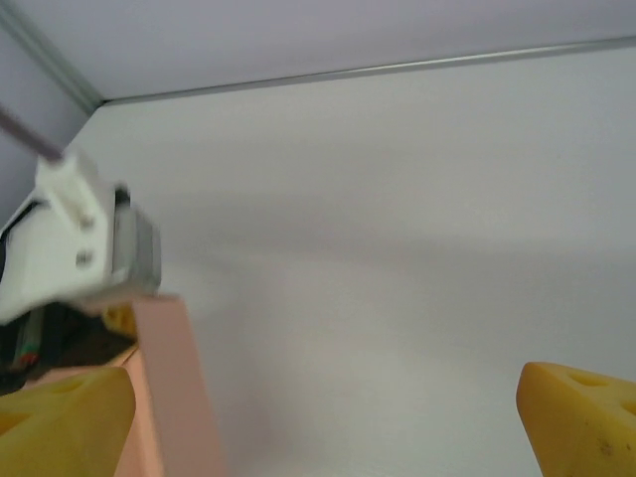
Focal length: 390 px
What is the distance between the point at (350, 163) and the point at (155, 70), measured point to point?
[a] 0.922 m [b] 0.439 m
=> b
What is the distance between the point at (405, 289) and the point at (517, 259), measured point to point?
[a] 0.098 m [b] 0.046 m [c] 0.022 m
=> a
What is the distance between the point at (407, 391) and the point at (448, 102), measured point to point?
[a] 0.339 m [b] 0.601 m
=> a
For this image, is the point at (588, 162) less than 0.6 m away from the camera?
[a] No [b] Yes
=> b
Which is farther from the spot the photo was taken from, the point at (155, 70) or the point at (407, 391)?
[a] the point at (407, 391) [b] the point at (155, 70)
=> b
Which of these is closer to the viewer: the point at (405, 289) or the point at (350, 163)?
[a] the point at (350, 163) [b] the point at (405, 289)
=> b
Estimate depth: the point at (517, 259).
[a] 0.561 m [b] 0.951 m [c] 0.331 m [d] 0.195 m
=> c
